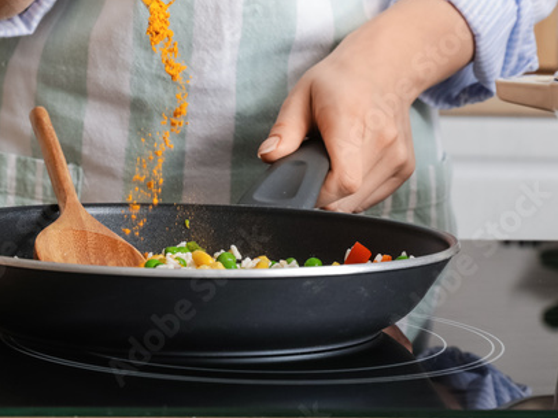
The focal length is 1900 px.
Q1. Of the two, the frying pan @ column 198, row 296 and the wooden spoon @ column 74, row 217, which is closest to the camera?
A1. frying pan

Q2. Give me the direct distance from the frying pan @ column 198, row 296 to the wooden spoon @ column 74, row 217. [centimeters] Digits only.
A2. 20.8

